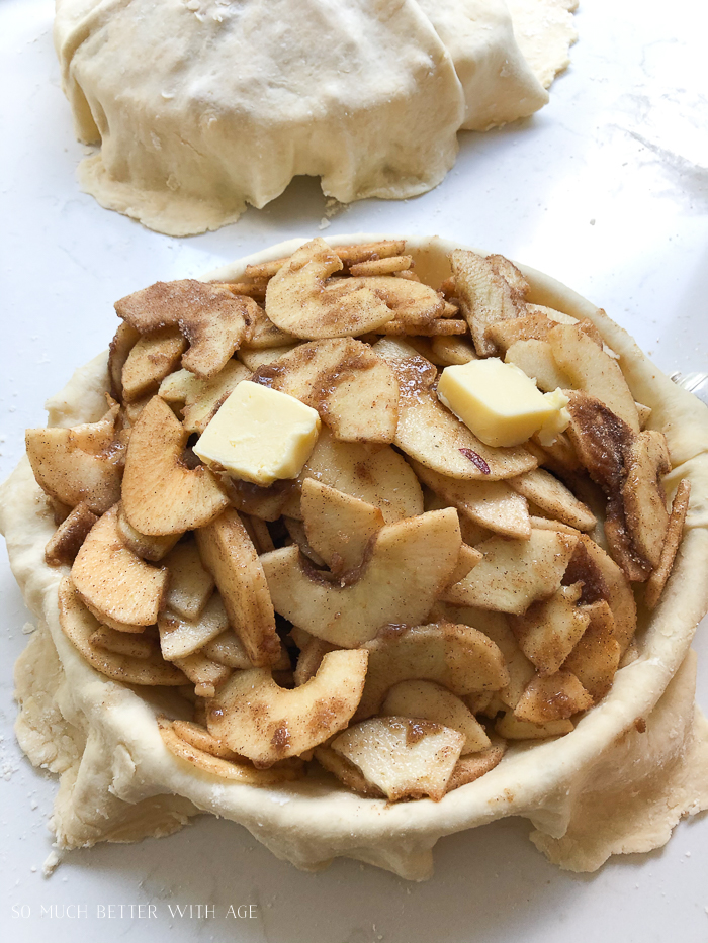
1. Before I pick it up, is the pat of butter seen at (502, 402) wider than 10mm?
Yes
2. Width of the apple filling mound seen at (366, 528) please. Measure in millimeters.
211mm
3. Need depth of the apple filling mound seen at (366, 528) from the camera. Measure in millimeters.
375mm
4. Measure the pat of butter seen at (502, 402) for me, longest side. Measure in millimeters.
46mm
